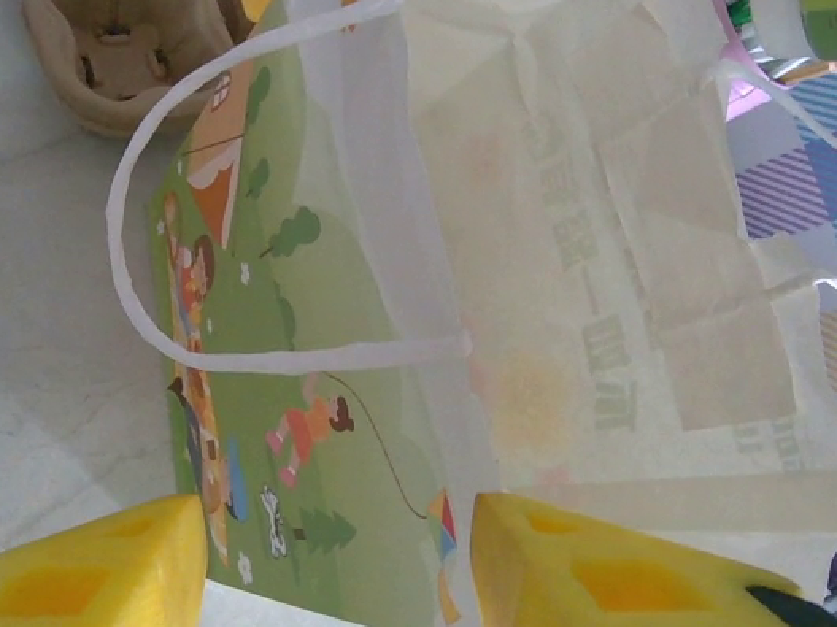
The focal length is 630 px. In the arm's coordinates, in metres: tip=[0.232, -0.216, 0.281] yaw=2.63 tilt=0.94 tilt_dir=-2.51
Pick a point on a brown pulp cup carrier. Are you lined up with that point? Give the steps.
Brown pulp cup carrier: pixel (124, 19)
Spot straight below the gripper: (71, 531)
Gap right in the picture ≈ -0.016 m (measured in the arm's xy plane; from this camera angle, the point appears right of the landing spot)
Gap up in the picture ≈ 0.284 m
Picture right, in the arm's axes = (cos(yaw), sin(yaw)) = (cos(2.63), sin(2.63)) = (-0.872, 0.490)
Picture up, in the arm's axes = (-sin(yaw), cos(yaw)) = (-0.490, -0.872)
Move = gap right · picture right + gap up · picture up = -0.016 · (-0.872, 0.490) + 0.284 · (-0.490, -0.872) = (-0.125, -0.255) m
New position = tip + move = (0.232, -0.216) + (-0.125, -0.255) = (0.107, -0.471) m
Distance to move = √((-0.125)² + (-0.255)²) = 0.284 m
Lined up (within 0.02 m)? 0.284 ≥ 0.02, so no
